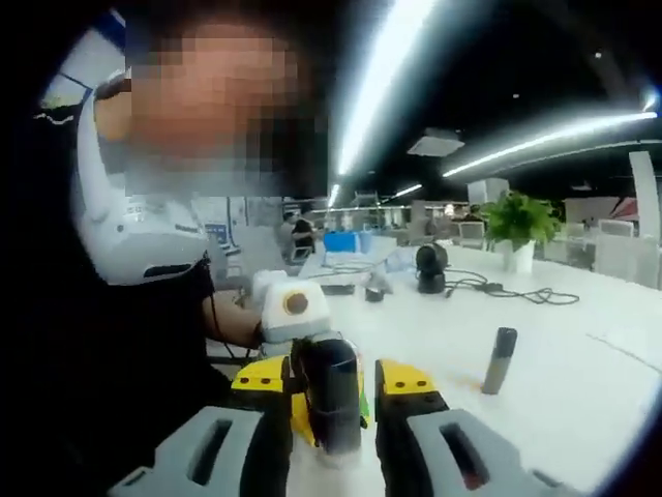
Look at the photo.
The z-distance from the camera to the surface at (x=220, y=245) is 89.6 in.
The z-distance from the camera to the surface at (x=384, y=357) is 11.7 in.
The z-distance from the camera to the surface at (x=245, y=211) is 121.3 in.
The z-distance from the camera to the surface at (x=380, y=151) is 164.1 in.
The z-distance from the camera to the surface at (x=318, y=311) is 9.2 in.
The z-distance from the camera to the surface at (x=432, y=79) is 70.5 in.
